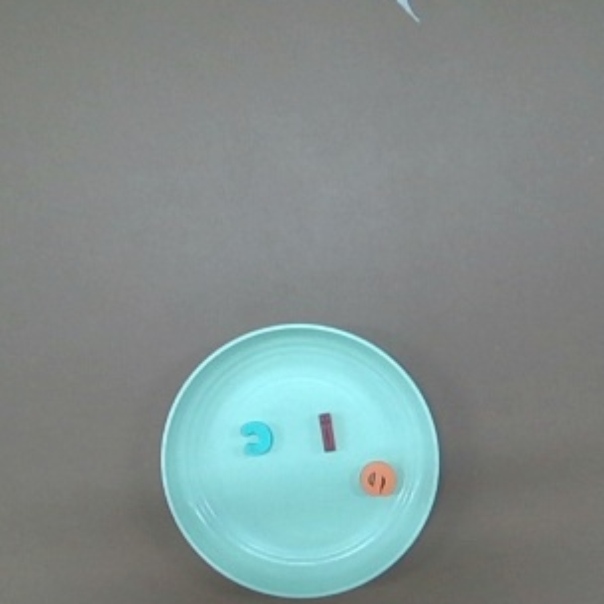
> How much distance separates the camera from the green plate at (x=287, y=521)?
56.7 centimetres
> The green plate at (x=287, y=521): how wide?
19.6 centimetres
